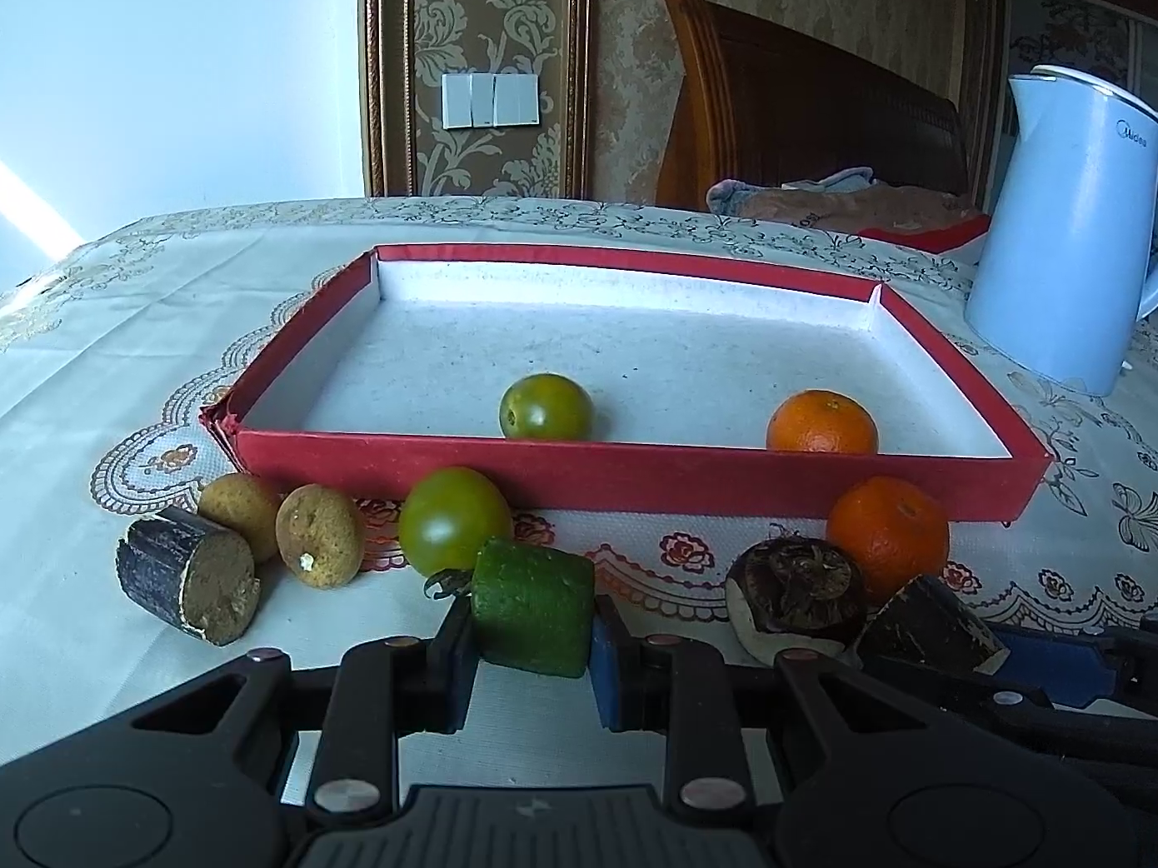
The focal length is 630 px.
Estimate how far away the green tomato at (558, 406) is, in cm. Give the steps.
Real size ≈ 3.3 cm
Endpoints: (500, 406), (592, 406)
Size in the image = 592 - 500 = 92 px
Depth = focal length · real size / size in the image = 630 · 3.3 / 92 = 22.6 cm
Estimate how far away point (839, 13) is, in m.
1.276
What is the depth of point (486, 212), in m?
0.565
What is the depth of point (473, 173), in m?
0.930
